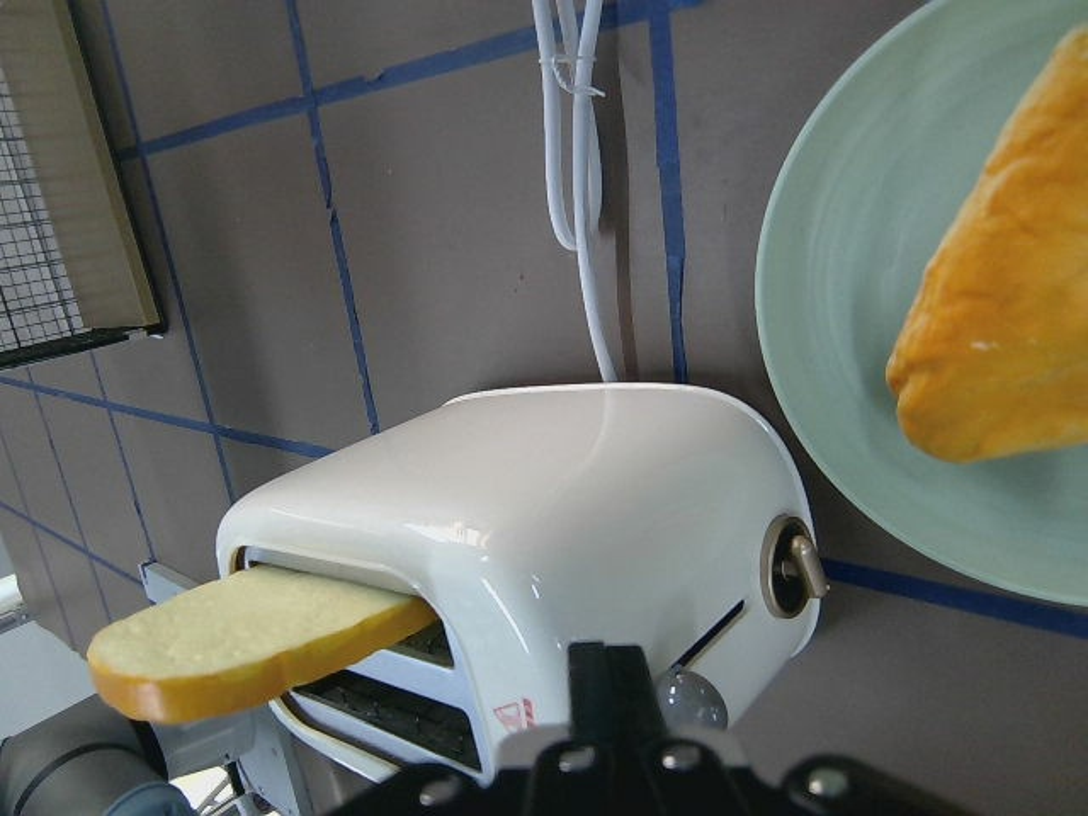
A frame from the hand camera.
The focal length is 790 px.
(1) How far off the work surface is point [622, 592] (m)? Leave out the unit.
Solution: 0.131
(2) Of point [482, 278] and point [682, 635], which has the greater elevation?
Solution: point [682, 635]
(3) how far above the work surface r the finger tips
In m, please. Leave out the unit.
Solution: 0.195
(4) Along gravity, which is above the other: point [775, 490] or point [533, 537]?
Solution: point [533, 537]
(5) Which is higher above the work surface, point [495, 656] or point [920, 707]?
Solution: point [495, 656]
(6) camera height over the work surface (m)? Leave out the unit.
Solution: 0.297
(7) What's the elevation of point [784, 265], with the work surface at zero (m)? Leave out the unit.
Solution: 0.019
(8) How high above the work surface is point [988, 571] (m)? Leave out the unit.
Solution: 0.024
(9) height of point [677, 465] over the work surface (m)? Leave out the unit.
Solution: 0.073
